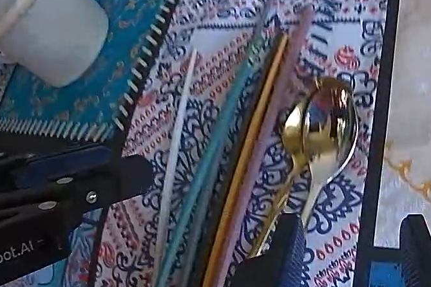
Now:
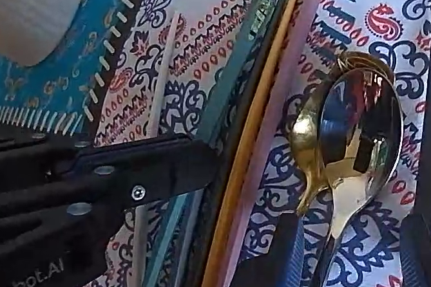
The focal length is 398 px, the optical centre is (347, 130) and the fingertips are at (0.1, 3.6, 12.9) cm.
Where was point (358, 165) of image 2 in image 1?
[328, 147]
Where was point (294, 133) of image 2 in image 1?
[285, 131]
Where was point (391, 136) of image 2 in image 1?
[350, 132]
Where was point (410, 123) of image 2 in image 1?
[363, 123]
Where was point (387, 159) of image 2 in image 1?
[347, 147]
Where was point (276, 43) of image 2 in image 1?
[271, 73]
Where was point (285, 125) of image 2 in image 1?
[278, 128]
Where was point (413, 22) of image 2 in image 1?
[367, 58]
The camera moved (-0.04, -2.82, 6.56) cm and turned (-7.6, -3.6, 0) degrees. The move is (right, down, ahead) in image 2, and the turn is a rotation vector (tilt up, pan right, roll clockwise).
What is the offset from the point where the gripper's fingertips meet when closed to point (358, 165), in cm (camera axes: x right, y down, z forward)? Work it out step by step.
In image 1: (328, 147)
Lens distortion: small
Without the rotation = (328, 147) rotated by (7.6, 3.6, 0) degrees = (353, 94)
Shift in y = 94 - 165 = -71 px
Pixels from centre = 94 - 130 = -36 px
Depth = (focal length × move down - pixels from centre × move ahead) / shift = (398 × (-2.82) - (-36) × 6.56) / (-71) = (-1122.36 - (-236.16)) / (-71) = -886.2 / (-71) = 12.5 cm
Right of the camera = (x - centre x) × depth / focal length = (358 - 347) × 12.5 / 398 = 0.3 cm
Down from the camera = (y - centre y) × depth / focal length = (165 - 130) × 12.5 / 398 = 1.1 cm
From the fingertips = (right, down, depth) - fingertips = (0.3, 1.1, 12.5) - (0.1, 3.6, 12.9) = (0.2, -2.5, -0.4) cm
Would the fingertips close on that exact spot? no
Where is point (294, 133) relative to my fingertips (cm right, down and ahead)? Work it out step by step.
In image 1: (285, 131)
Lens distortion: small
Without the rotation = (285, 131) rotated by (7.6, 3.6, 0) degrees = (310, 78)
Shift in y = 78 - 133 = -55 px
Pixels from centre = 78 - 130 = -52 px
Depth = (focal length × move down - pixels from centre × move ahead) / shift = (398 × (-2.82) - (-52) × 6.56) / (-55) = (-1122.36 - (-341.12)) / (-55) = -781.24 / (-55) = 14.2 cm
Right of the camera = (x - centre x) × depth / focal length = (294 - 347) × 14.2 / 398 = -1.9 cm
Down from the camera = (y - centre y) × depth / focal length = (133 - 130) × 14.2 / 398 = 0.1 cm
From the fingertips = (right, down, depth) - fingertips = (-1.9, 0.1, 14.2) - (0.1, 3.6, 12.9) = (-2.0, -3.5, 1.3) cm
Would the fingertips close on that exact spot? no
